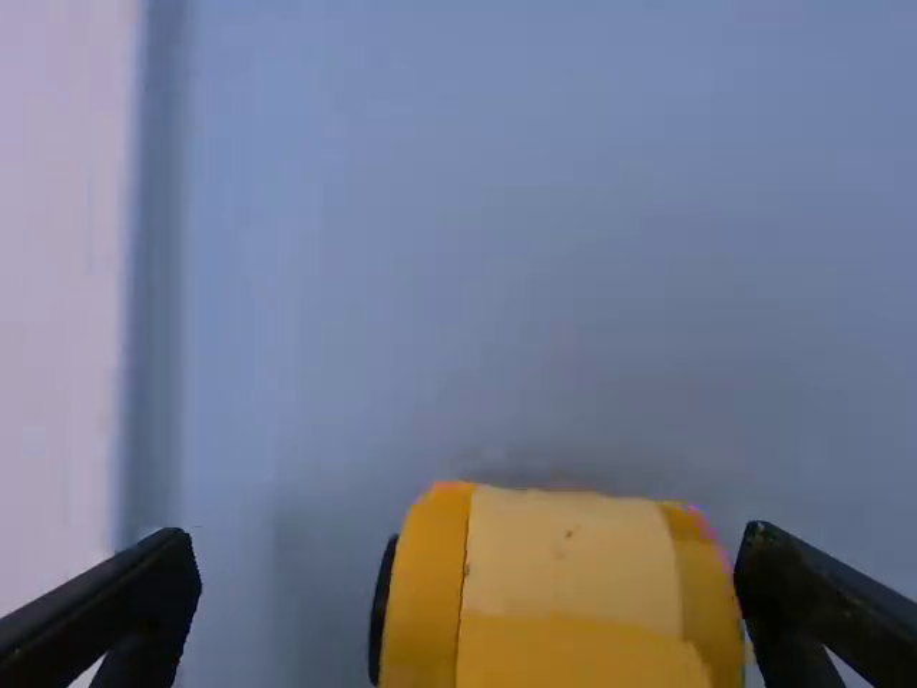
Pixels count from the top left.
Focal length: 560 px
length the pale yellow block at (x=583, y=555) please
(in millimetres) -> 30 millimeters
